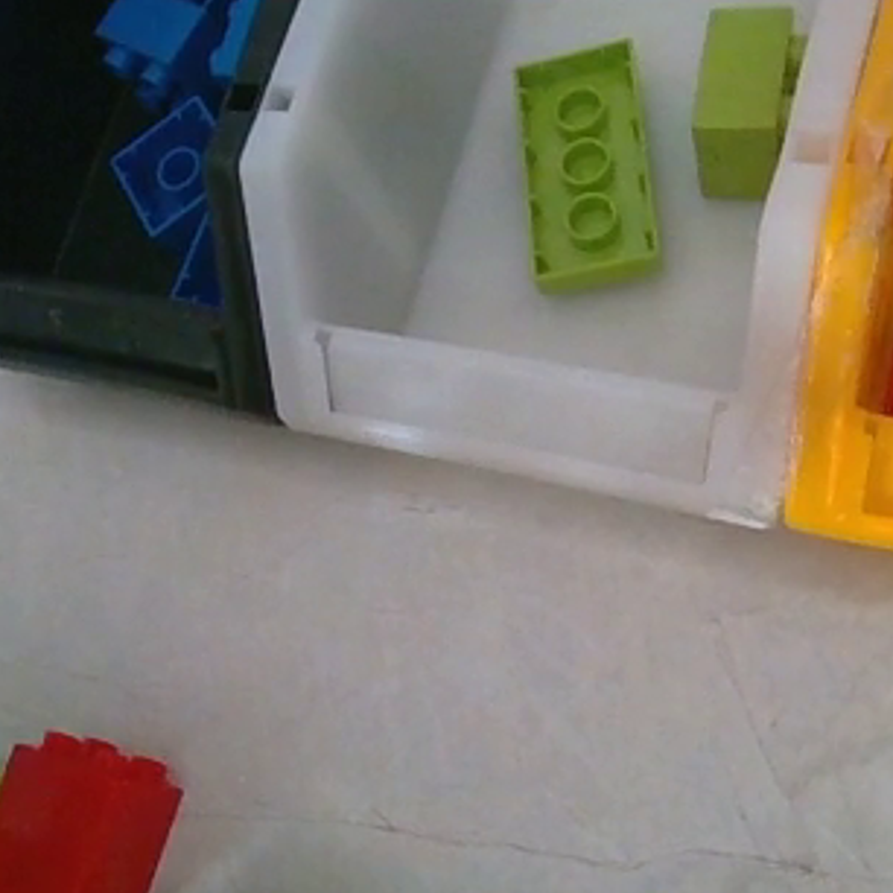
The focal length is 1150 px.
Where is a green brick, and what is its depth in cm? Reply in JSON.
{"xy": [579, 103], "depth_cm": 30.1}
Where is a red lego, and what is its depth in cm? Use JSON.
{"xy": [80, 824], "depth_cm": 26.7}
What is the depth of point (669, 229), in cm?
29.2
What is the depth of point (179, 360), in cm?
28.9
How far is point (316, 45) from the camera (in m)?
0.25
